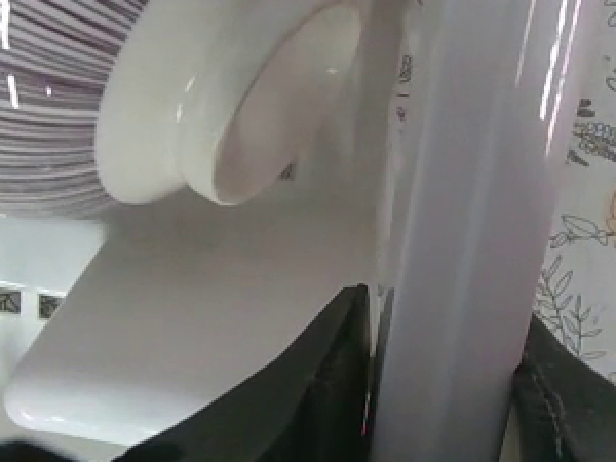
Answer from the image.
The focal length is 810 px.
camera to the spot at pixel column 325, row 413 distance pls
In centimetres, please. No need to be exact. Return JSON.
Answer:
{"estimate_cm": 9}
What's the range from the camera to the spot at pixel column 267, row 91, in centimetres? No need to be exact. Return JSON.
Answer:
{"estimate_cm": 15}
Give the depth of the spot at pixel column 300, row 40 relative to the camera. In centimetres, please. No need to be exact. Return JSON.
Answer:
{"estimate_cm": 15}
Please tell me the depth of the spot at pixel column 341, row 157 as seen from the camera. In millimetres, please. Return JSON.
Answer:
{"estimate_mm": 236}
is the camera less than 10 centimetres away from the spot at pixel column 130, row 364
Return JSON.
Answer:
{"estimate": false}
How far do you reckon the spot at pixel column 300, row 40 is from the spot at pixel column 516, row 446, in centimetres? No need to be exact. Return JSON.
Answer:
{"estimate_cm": 9}
